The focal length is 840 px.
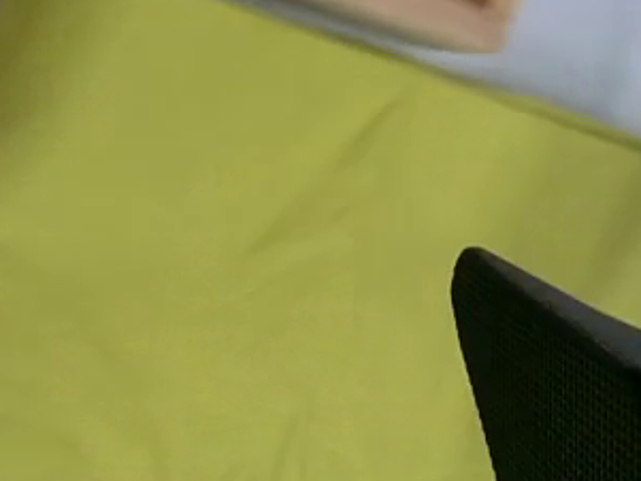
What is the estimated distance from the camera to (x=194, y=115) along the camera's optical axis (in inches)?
11.90

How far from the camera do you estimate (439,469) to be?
1.497 ft

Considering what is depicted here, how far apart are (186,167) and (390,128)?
10.2cm

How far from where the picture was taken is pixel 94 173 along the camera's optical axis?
0.287m

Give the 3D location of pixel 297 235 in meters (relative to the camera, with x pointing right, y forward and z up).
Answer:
(-0.011, 0.359, 0.003)

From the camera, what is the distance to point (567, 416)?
0.108 meters

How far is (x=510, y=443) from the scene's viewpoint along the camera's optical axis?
12.7cm

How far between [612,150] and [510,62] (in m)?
0.074

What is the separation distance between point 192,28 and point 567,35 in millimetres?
263

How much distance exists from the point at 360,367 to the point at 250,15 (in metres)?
0.181

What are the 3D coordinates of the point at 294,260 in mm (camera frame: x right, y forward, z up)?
(-12, 363, -8)

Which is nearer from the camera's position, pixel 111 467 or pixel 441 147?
pixel 111 467

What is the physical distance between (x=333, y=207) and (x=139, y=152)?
101 millimetres

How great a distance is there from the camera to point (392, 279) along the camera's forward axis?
400mm

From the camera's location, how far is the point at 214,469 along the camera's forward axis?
36.8 centimetres

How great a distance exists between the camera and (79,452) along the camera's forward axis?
12.56 inches

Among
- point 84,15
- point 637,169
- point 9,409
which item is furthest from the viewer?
point 637,169

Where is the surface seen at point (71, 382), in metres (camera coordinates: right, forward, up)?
(-0.093, 0.310, -0.053)

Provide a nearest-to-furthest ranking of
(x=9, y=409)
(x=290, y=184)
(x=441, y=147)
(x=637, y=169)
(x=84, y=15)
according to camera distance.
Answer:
(x=84, y=15)
(x=9, y=409)
(x=290, y=184)
(x=441, y=147)
(x=637, y=169)

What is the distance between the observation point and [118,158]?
29.1 cm

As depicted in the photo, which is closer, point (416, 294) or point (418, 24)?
point (418, 24)

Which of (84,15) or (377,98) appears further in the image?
(377,98)

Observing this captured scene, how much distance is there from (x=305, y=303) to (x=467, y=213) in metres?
0.099
